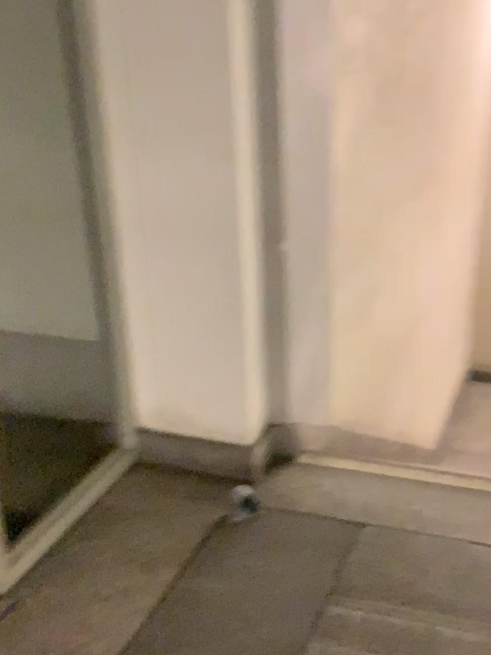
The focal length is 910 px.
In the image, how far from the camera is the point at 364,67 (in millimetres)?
2607

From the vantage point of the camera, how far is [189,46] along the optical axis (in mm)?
2200

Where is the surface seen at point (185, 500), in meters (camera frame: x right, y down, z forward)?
(-0.16, 0.47, 2.45)

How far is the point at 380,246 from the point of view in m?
2.86

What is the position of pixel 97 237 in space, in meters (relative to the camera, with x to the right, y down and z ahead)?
(-0.42, -0.25, 2.60)

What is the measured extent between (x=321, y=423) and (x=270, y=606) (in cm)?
103

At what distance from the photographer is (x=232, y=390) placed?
252cm

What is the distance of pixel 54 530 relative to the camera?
7.44 feet

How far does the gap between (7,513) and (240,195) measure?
1.03 meters

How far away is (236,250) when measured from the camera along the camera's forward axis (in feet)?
7.74

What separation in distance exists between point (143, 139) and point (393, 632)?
1.30 meters

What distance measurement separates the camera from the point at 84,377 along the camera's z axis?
2807 millimetres

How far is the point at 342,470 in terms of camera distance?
99.4 inches

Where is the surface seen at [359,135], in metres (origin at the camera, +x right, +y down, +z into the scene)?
(0.33, -0.56, 2.66)

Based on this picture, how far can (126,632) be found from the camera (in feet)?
6.40
